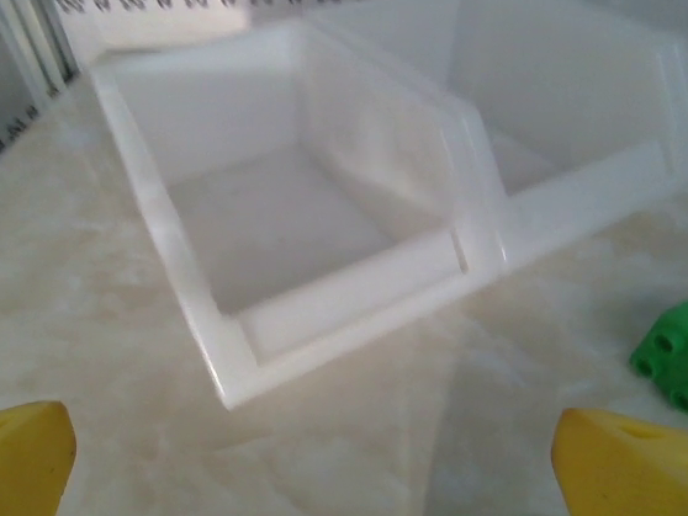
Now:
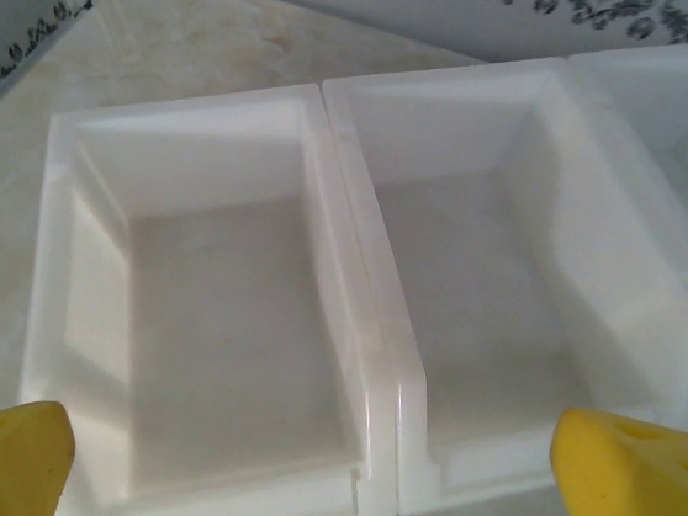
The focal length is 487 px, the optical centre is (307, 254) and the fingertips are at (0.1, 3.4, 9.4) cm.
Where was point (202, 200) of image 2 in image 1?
[217, 156]
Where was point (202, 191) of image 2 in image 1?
[217, 144]
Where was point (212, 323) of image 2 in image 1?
[263, 233]
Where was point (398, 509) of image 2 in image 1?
[502, 256]
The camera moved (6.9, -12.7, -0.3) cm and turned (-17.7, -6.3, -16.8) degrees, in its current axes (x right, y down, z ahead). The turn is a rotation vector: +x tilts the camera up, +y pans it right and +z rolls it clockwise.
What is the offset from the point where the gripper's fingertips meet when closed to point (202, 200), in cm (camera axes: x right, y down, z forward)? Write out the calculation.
In image 1: (217, 156)
Lens distortion: small
Corrected for the turn = (217, 156) rotated by (17.7, 6.3, 16.8) degrees = (323, -30)
Parallax in y = -30 - 200 = -230 px
Pixels from centre = -30 - 254 = -284 px
Depth = (focal length · move down - pixels from centre · move ahead) / parallax = (487 · (-12.7) - (-284) · (-0.3)) / (-230) = (-6184.9 - 85.2) / (-230) = -6270.1 / (-230) = 27.3 cm
Right of the camera = (x - centre x) · depth / focal length = (202 - 307) · 27.3 / 487 = -5.9 cm
Down from the camera = (y - centre y) · depth / focal length = (200 - 254) · 27.3 / 487 = -3.0 cm
From the fingertips = (right, down, depth) - fingertips = (-5.9, -3.0, 27.3) - (0.1, 3.4, 9.4) = (-6.0, -6.4, 17.9) cm
Is that point where the fingertips would close? no
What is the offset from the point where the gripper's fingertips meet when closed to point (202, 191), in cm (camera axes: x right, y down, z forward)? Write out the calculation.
In image 1: (217, 144)
Lens distortion: small
Corrected for the turn = (217, 144) rotated by (17.7, 6.3, 16.8) degrees = (326, -45)
Parallax in y = -45 - 191 = -236 px
Pixels from centre = -45 - 254 = -299 px
Depth = (focal length · move down - pixels from centre · move ahead) / parallax = (487 · (-12.7) - (-299) · (-0.3)) / (-236) = (-6184.9 - 89.7) / (-236) = -6274.6 / (-236) = 26.6 cm
Right of the camera = (x - centre x) · depth / focal length = (202 - 307) · 26.6 / 487 = -5.7 cm
Down from the camera = (y - centre y) · depth / focal length = (191 - 254) · 26.6 / 487 = -3.4 cm
From the fingertips = (right, down, depth) - fingertips = (-5.7, -3.4, 26.6) - (0.1, 3.4, 9.4) = (-5.8, -6.8, 17.2) cm
Is that point where the fingertips would close? no
